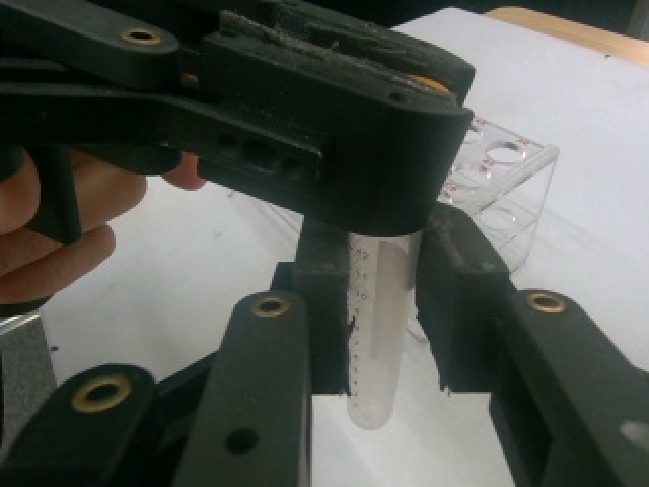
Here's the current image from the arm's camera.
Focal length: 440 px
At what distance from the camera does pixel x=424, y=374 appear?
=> 0.198m
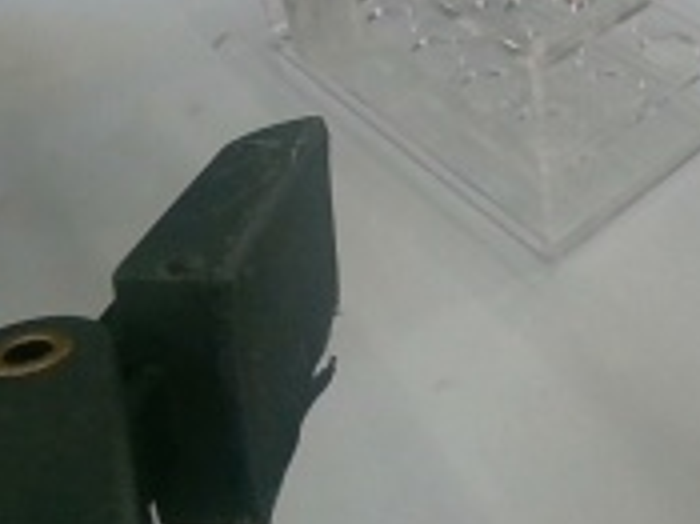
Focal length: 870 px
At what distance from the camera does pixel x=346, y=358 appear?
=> 0.237m
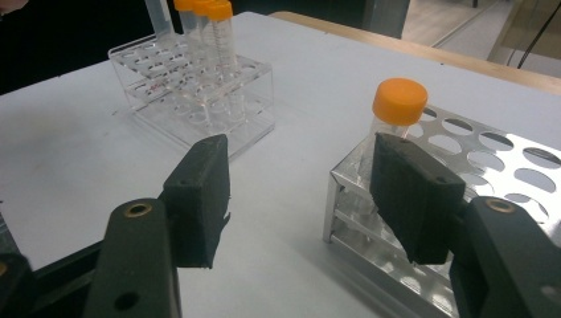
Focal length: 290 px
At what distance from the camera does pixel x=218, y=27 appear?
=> 0.244m
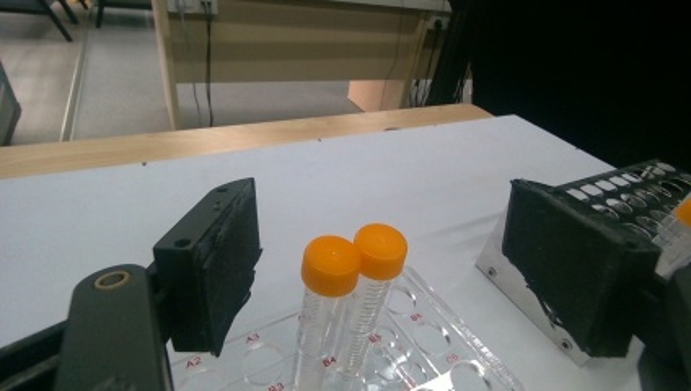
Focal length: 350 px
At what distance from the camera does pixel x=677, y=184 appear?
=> 0.326m
